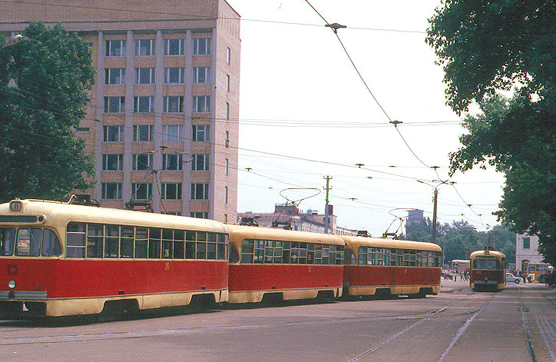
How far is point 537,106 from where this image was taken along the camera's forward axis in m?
24.7

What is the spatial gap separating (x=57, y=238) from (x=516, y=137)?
44.9 feet

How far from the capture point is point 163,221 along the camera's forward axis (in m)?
22.5

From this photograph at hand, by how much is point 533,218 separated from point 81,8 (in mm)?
44339

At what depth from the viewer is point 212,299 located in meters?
24.8

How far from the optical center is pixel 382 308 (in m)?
29.0

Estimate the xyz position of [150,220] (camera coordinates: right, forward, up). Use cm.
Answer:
(-335, 2176, -103)

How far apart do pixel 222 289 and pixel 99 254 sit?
6669mm

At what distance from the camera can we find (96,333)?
16422 millimetres

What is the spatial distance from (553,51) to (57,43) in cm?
3757

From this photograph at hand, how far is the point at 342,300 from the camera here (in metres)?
35.3

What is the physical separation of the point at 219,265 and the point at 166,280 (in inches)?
129

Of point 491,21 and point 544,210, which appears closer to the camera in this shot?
point 491,21

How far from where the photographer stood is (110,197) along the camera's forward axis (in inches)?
3005

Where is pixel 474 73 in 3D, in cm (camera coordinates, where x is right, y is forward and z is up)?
(584, 2474, 319)

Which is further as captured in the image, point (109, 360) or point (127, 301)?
point (127, 301)

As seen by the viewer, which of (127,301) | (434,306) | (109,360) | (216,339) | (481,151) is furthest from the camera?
(434,306)

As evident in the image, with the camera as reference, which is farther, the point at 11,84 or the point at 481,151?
the point at 11,84

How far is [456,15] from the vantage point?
24.5m

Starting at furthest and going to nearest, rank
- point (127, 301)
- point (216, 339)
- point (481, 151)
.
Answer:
1. point (481, 151)
2. point (127, 301)
3. point (216, 339)

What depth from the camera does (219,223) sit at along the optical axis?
26136mm

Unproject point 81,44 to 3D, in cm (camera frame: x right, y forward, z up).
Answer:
(-1239, 5288, 857)

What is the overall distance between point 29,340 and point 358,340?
6263 millimetres
